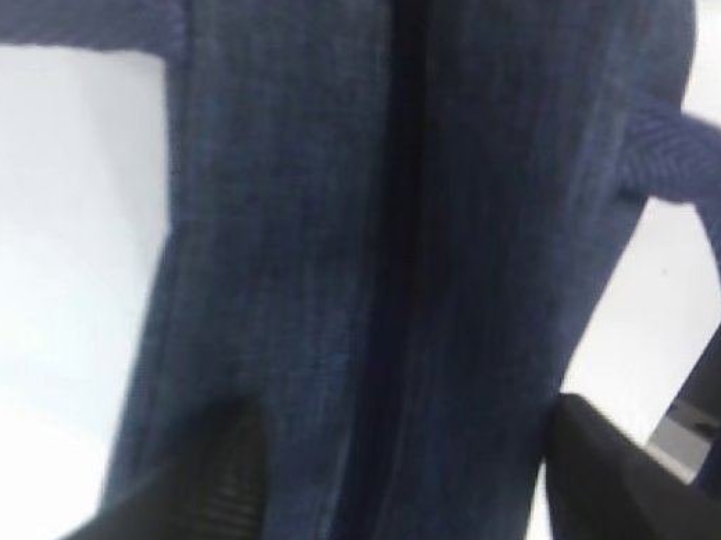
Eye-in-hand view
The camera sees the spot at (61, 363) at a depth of 32.7cm.
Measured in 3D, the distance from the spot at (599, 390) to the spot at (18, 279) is 27.3cm.
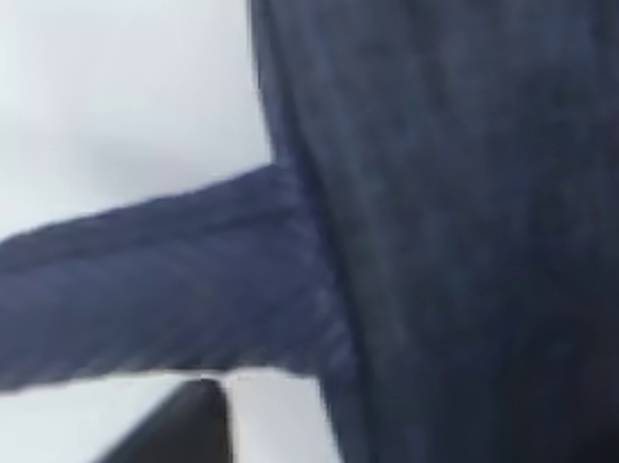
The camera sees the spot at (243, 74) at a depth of 28.4cm.
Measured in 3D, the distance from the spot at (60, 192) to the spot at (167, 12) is 5.5cm.
